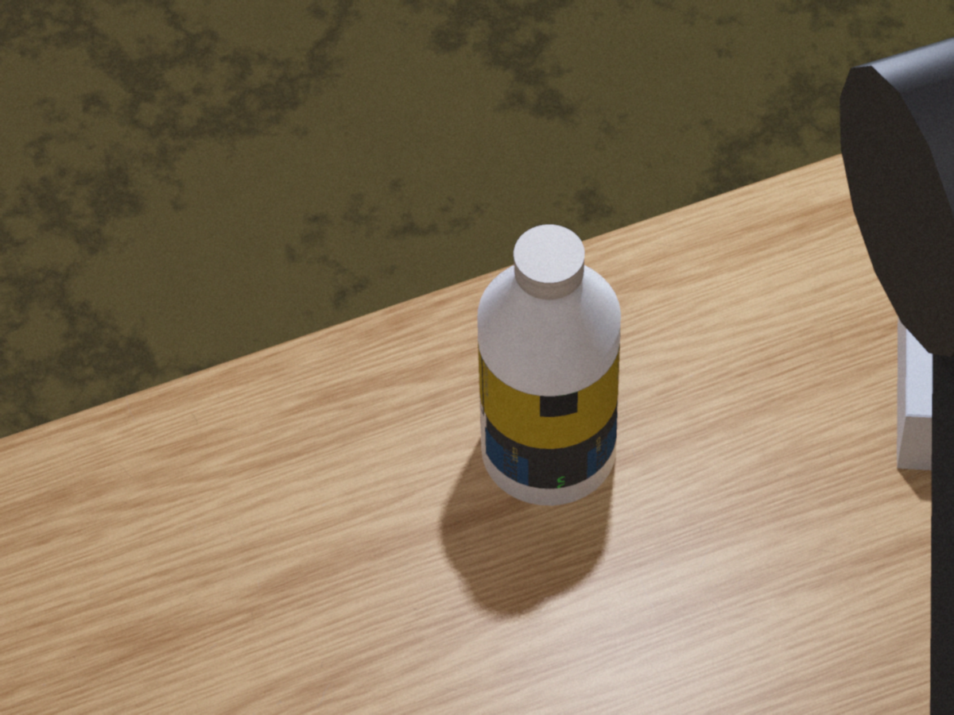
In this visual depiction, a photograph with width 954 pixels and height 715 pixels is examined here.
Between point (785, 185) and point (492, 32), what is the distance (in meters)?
1.140

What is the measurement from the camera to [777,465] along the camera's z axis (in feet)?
4.903

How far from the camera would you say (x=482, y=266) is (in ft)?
8.426

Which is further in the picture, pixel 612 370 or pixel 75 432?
pixel 75 432

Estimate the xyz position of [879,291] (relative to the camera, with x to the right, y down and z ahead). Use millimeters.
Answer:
(193, -31, 1547)

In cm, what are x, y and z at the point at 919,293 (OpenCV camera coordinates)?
(11.3, -1.6, 82.8)

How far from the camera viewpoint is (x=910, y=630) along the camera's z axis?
1.446m

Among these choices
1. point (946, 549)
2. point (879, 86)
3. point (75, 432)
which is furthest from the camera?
point (75, 432)

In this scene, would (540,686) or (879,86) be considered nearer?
(879,86)

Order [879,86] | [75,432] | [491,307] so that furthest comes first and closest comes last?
[75,432] > [491,307] > [879,86]

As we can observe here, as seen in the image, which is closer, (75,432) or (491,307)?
(491,307)

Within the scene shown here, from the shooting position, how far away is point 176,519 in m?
1.484

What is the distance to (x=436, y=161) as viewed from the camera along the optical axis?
2.626 m

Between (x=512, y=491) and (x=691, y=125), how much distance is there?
1.195m

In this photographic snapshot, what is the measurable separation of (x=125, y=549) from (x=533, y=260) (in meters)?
0.250

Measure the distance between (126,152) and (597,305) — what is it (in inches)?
51.06

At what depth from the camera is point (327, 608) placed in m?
1.457

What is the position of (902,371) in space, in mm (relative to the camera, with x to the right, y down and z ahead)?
(196, 6, 1488)

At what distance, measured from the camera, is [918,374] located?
146.5cm

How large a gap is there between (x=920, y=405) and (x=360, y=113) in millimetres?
1255

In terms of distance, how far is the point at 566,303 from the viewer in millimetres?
1380

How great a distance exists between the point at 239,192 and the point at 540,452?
120.0 cm

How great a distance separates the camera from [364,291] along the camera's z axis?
8.390ft
